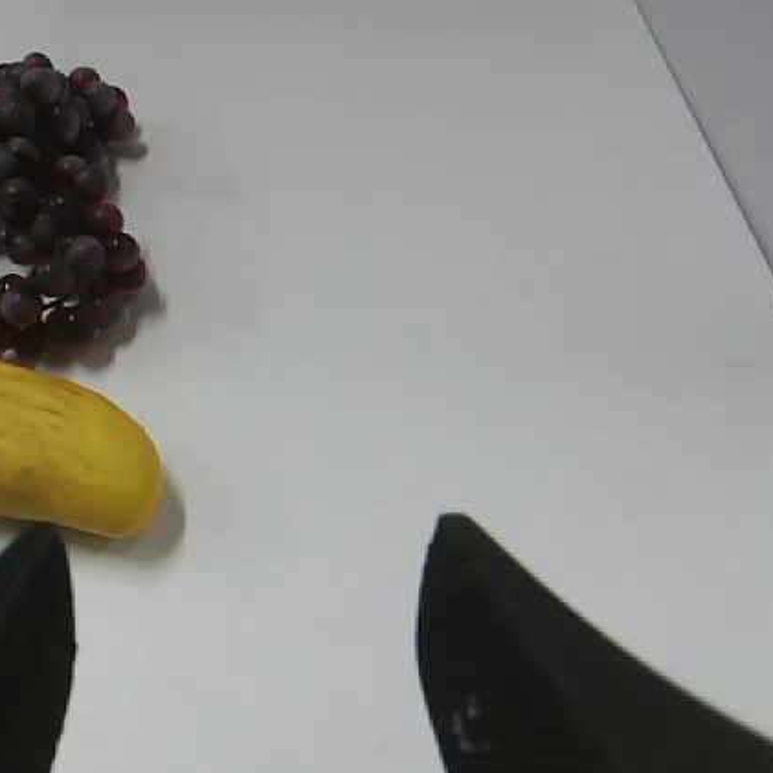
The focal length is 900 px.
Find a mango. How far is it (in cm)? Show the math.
Location: (24, 447)
Edges: (17, 519), (44, 370)
Span in pixels = sqrt((44 - 17)**2 + (519 - 370)**2) = 151 px
Real span ~ 5.9 cm
Depth = focal length * real span / span in pixels = 900 * 5.9 / 151 = 35.2 cm
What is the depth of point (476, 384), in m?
0.413
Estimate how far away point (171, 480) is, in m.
0.385
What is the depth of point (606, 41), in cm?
57.8
